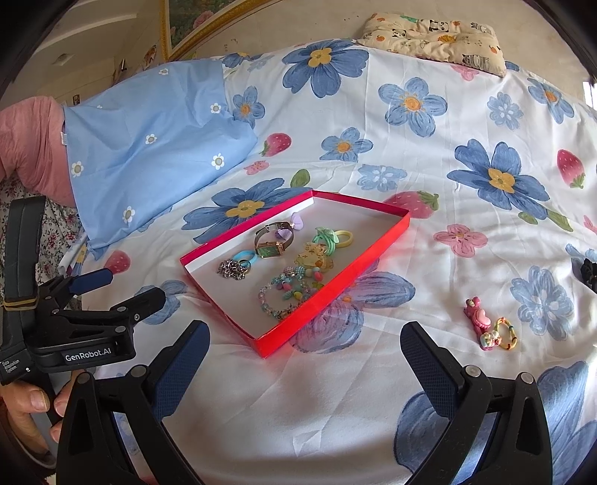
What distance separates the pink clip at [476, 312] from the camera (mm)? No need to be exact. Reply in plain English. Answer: Looking through the camera, the pink clip at [476, 312] is about 166 millimetres away.
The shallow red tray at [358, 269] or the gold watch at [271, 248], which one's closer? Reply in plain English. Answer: Between the gold watch at [271, 248] and the shallow red tray at [358, 269], the lens is nearest to the shallow red tray.
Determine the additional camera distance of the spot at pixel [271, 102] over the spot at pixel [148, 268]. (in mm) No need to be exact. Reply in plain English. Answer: From the camera, the spot at pixel [271, 102] is more distant than the spot at pixel [148, 268] by 295 millimetres.
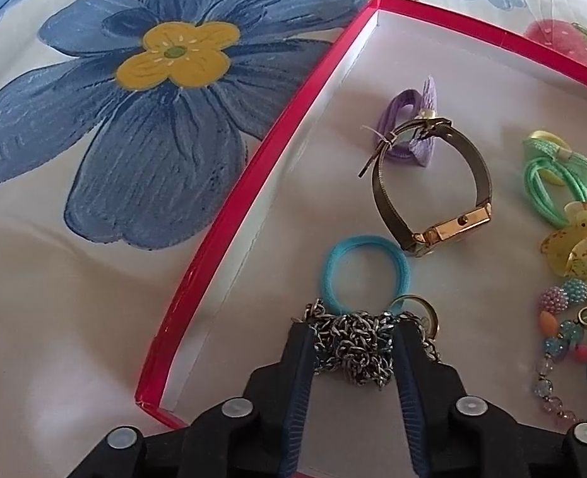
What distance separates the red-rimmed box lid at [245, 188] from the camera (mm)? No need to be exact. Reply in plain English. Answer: Looking through the camera, the red-rimmed box lid at [245, 188] is about 153 millimetres away.
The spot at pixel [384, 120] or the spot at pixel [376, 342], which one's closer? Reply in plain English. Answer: Between the spot at pixel [376, 342] and the spot at pixel [384, 120], the lens is nearest to the spot at pixel [376, 342].
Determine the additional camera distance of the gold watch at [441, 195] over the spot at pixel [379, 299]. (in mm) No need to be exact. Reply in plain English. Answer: From the camera, the gold watch at [441, 195] is more distant than the spot at pixel [379, 299] by 27 millimetres.
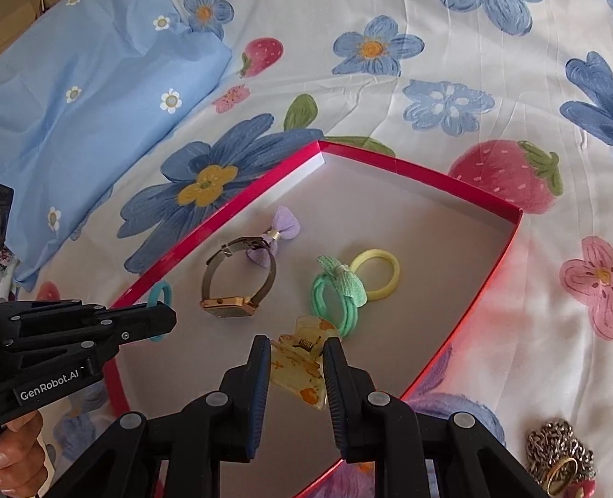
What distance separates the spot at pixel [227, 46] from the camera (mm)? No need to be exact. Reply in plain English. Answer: Looking through the camera, the spot at pixel [227, 46] is about 517 millimetres away.
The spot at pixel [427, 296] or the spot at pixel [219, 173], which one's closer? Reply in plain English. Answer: Between the spot at pixel [219, 173] and the spot at pixel [427, 296], the lens is nearest to the spot at pixel [427, 296].
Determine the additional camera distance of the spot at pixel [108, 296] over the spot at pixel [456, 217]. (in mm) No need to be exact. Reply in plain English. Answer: From the camera, the spot at pixel [108, 296] is more distant than the spot at pixel [456, 217] by 48 millimetres.
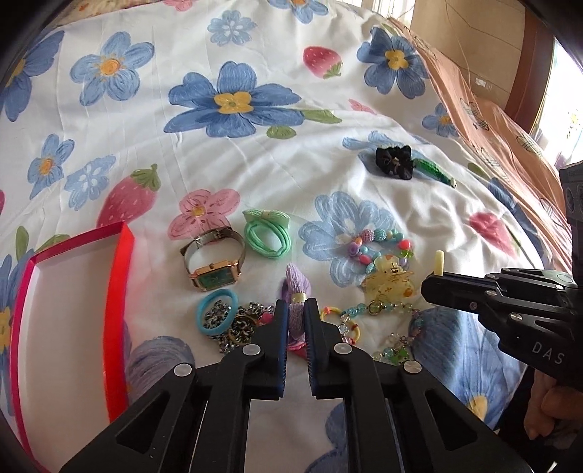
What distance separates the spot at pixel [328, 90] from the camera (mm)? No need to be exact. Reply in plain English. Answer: Looking through the camera, the spot at pixel [328, 90] is about 459 millimetres away.
